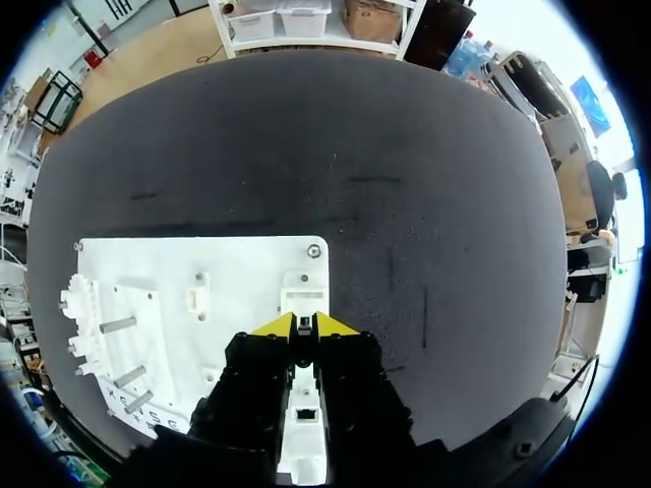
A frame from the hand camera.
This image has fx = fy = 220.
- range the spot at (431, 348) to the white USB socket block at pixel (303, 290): 13.2 centimeters
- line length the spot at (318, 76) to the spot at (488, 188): 21.8 centimeters
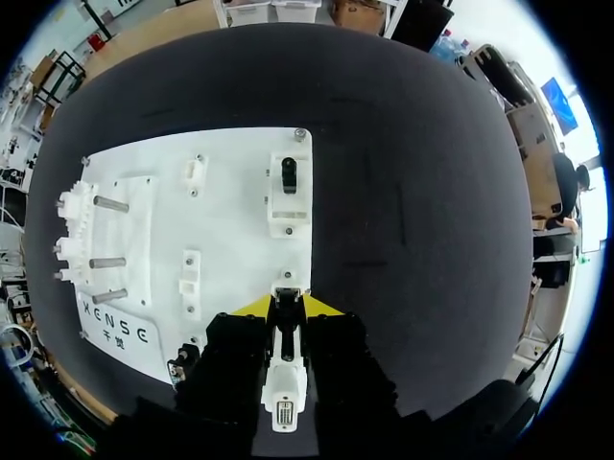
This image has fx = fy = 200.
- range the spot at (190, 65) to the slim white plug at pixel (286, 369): 33.5 centimeters
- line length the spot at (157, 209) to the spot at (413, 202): 23.3 centimeters
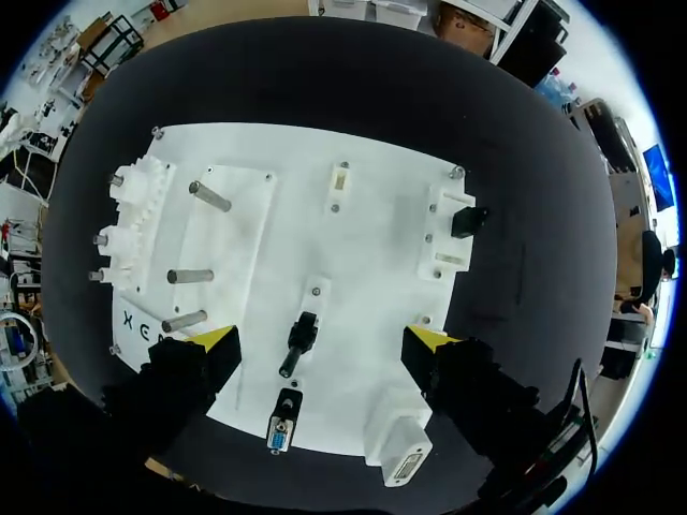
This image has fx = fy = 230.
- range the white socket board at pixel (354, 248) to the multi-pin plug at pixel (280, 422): 11.8 centimeters
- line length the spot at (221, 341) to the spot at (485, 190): 21.6 centimeters
